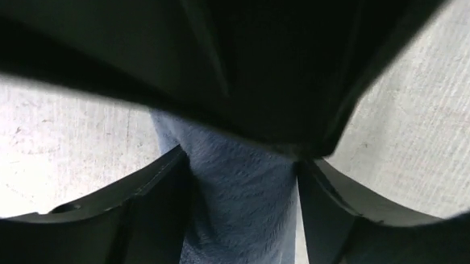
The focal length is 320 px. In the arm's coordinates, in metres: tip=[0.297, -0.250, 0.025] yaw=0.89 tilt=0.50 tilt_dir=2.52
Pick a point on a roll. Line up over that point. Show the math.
Roll: at (238, 232)
Where the gripper would land: (245, 151)
Offset right in the picture: about -0.001 m
Offset up in the picture: about -0.023 m
Picture right, in the arm's axes = (cos(yaw), sin(yaw)) = (cos(0.89), sin(0.89)) = (0.629, 0.777)
Picture up, in the arm's axes = (-sin(yaw), cos(yaw)) = (-0.777, 0.629)
Move = offset right * picture right + offset up * picture up = -0.001 * (0.629, 0.777) + (-0.023) * (-0.777, 0.629) = (0.017, -0.015) m
Target = tip + move = (0.297, -0.250) + (0.017, -0.015) = (0.314, -0.265) m
Length of the move = sqrt(0.017^2 + (-0.015)^2) = 0.023 m
Lined up to begin with (within 0.02 m)? 0.023 >= 0.02, so no
